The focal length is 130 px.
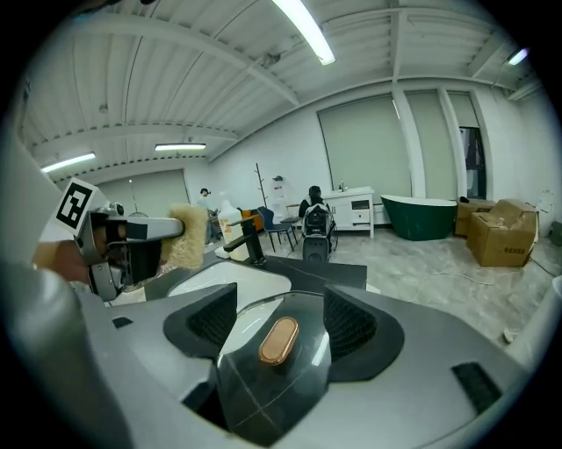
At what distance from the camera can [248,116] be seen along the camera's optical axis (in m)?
2.574

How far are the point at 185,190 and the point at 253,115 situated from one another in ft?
11.186

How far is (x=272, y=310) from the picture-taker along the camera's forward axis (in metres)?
0.280

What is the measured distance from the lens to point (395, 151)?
1825 millimetres

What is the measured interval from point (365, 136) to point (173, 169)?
18.110 ft

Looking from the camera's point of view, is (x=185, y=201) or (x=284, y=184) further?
(x=185, y=201)

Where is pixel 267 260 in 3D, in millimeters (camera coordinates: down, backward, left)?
(157, -530, 54)

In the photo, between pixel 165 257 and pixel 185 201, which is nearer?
pixel 165 257

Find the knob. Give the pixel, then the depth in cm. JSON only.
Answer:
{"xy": [278, 341], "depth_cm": 14.6}

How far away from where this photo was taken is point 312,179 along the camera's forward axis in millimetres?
2808

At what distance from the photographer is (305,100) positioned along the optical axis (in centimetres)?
211.6

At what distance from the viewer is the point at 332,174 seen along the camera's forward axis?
261.2 cm

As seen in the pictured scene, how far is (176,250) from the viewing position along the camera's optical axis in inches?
6.14

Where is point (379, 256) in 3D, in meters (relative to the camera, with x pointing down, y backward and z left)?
(0.454, -1.469, -1.289)

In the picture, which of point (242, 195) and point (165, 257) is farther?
point (242, 195)

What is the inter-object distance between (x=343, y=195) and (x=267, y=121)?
247.2 centimetres

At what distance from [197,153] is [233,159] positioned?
1.453m

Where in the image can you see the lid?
(271, 390)

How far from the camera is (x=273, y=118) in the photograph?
2.614 meters
